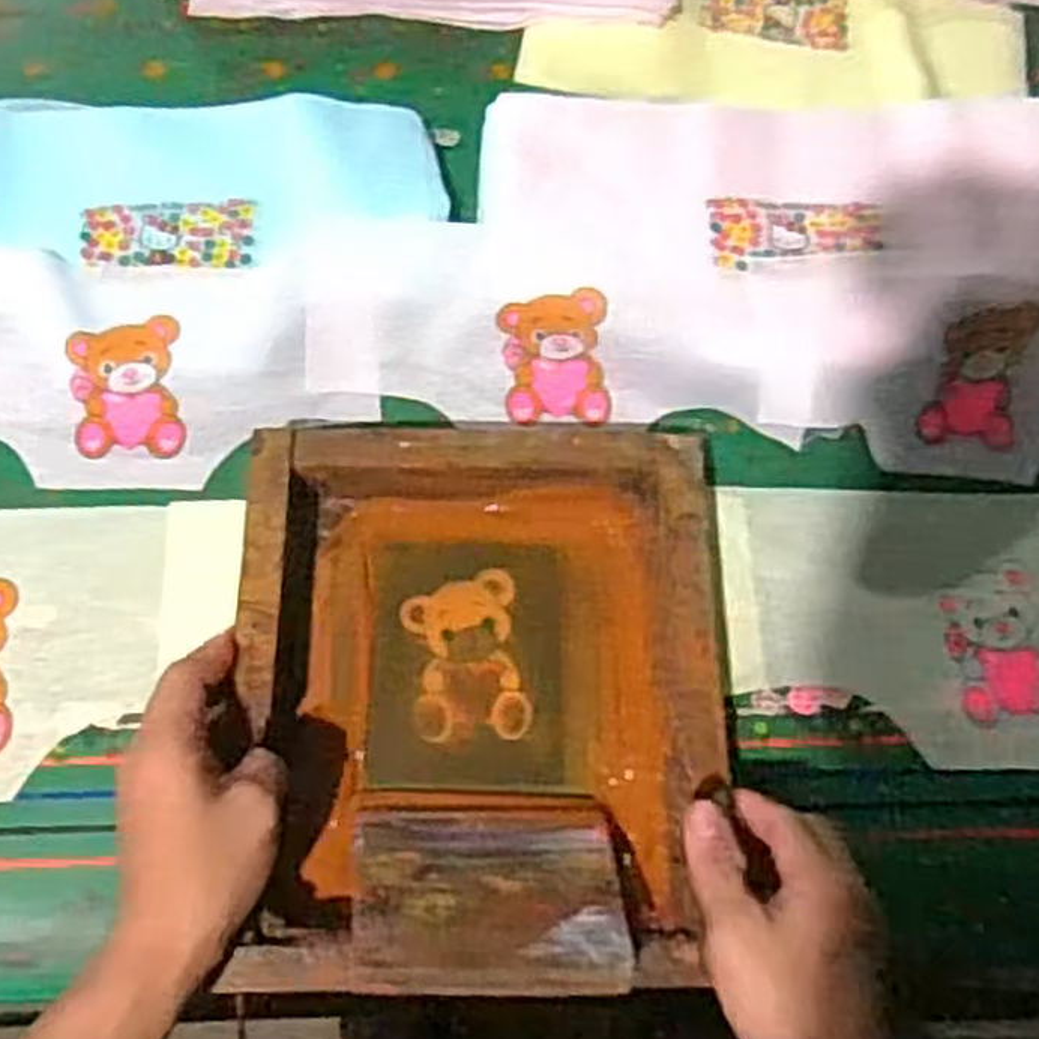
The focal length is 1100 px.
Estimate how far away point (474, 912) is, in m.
0.492
